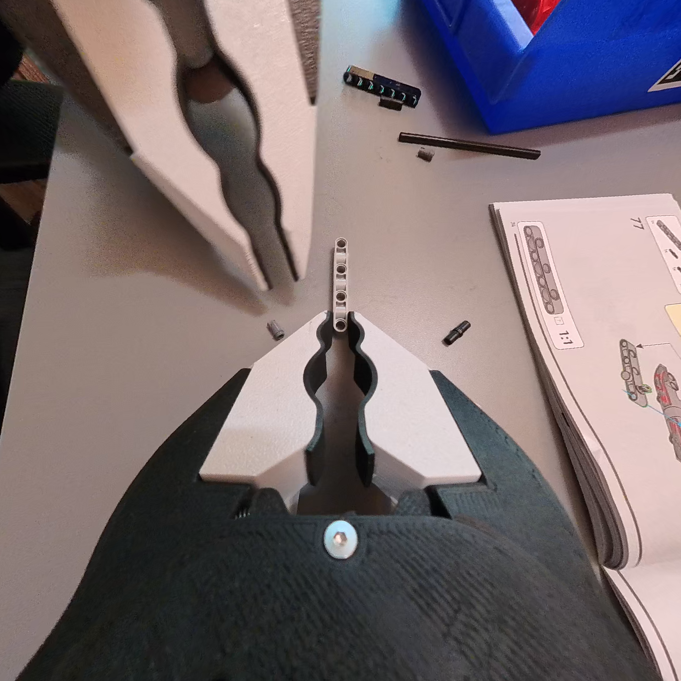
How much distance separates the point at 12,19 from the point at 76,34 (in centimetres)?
1.4

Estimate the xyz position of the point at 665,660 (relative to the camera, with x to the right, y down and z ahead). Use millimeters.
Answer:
(126, 124, 111)

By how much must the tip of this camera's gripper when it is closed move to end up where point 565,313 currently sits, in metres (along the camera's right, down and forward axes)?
(0.127, -0.001, 0.008)

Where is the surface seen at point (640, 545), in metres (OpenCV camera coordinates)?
(0.123, 0.084, 0.117)

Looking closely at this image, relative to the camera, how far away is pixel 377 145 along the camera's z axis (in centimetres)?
19.0

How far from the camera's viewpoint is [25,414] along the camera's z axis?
0.133 meters

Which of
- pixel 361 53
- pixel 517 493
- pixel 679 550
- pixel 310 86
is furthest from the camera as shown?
pixel 361 53

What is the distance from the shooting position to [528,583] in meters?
0.045

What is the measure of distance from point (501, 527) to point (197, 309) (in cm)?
15.4

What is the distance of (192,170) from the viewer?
0.101 meters

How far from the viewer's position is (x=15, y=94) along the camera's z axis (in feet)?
0.730

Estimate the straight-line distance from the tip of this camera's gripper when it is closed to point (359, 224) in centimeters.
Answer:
6.0

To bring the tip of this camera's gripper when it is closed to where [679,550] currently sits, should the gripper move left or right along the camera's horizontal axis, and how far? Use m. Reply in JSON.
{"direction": "right", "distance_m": 0.143}

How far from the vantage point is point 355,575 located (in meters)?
0.045

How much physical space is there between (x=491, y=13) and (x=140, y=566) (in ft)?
0.870

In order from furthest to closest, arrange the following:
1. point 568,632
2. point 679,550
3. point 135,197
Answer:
1. point 135,197
2. point 679,550
3. point 568,632

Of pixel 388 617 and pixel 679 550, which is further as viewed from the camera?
pixel 679 550

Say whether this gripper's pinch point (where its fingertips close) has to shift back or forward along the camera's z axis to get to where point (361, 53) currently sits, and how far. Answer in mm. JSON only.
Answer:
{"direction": "forward", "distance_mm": 59}

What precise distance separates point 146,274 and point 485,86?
0.731 ft

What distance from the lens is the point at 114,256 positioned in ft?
0.518

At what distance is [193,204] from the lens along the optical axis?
0.106 meters

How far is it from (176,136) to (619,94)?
27.4 centimetres

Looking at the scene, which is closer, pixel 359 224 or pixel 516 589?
pixel 516 589

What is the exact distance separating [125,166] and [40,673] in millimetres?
222

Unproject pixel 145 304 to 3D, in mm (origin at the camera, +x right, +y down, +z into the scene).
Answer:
(-104, -19, 152)

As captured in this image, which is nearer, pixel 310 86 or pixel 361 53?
pixel 310 86

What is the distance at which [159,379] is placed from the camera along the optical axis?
14.1 cm
